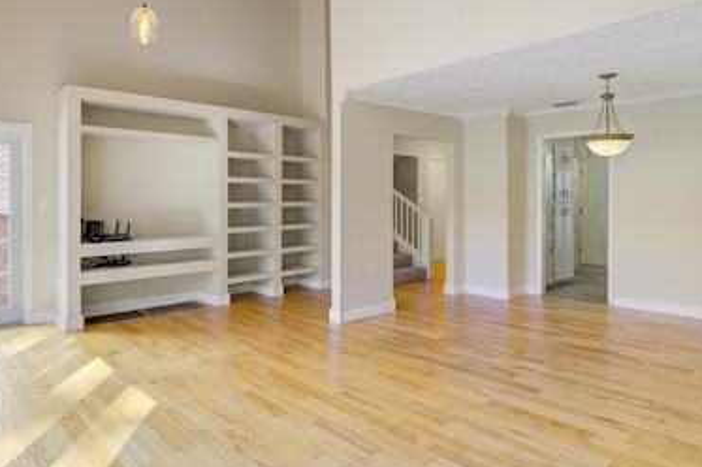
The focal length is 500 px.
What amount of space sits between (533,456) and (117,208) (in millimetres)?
4988

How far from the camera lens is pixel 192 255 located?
636cm

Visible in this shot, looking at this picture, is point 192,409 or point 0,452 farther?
point 192,409

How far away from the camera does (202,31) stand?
21.3ft

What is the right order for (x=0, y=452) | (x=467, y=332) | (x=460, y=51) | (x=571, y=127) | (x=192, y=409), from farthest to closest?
(x=571, y=127) → (x=467, y=332) → (x=460, y=51) → (x=192, y=409) → (x=0, y=452)

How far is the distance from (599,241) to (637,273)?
160 inches

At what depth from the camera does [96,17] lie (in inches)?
214

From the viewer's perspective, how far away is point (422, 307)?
6371mm

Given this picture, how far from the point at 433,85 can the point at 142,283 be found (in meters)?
4.12

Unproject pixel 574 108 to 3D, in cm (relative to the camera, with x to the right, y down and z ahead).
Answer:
(287, -164, 670)

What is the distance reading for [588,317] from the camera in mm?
5933

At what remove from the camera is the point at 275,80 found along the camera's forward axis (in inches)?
292

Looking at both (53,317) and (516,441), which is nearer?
(516,441)

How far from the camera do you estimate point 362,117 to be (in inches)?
222

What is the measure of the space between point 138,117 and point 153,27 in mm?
2022

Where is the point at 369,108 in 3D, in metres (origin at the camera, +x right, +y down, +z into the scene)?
(0.19, -1.44, 5.73)

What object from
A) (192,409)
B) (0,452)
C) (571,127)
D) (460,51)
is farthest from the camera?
(571,127)

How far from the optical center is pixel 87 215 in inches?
216

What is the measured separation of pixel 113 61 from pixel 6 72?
44.7 inches

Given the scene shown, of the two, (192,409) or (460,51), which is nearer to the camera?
(192,409)

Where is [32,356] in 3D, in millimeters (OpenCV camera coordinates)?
(-2723, 1043, 4153)

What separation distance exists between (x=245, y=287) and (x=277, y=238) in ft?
2.78

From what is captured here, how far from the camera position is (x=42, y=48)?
5.06 meters
